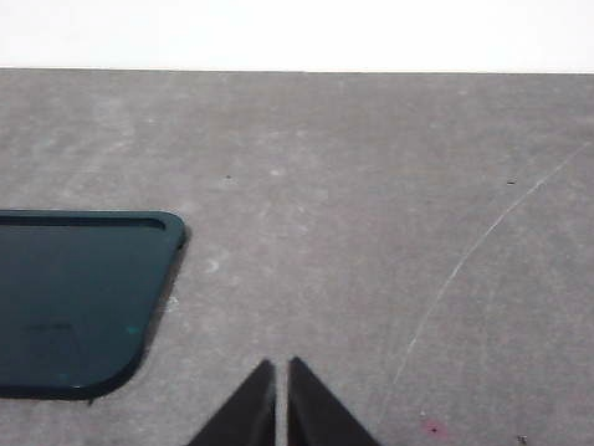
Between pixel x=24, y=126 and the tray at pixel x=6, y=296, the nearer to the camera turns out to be the tray at pixel x=6, y=296.
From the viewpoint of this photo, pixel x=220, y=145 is 0.509 meters away.
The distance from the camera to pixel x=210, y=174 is 0.460 meters.
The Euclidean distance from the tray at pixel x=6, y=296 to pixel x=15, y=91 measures 0.398 meters.
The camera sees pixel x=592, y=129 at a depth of 0.535 meters.
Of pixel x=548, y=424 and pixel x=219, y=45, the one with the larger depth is pixel x=219, y=45.
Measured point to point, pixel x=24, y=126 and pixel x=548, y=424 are 0.514 meters apart.
